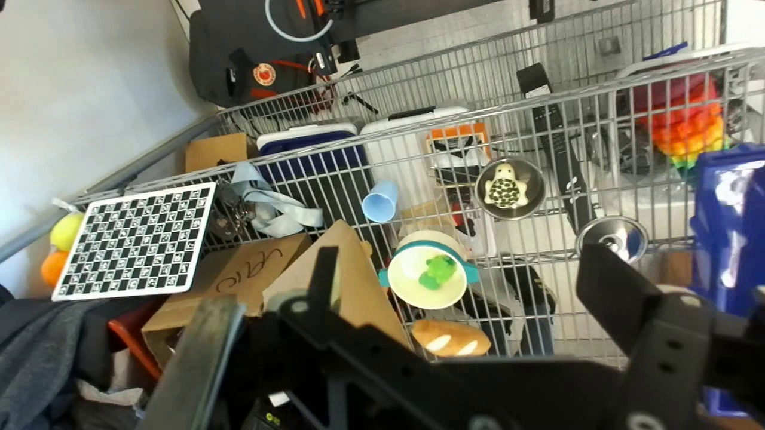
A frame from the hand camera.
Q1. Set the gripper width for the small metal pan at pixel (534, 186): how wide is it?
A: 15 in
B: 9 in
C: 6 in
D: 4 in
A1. D

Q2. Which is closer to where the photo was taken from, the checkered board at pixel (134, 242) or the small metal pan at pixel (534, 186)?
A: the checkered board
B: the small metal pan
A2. B

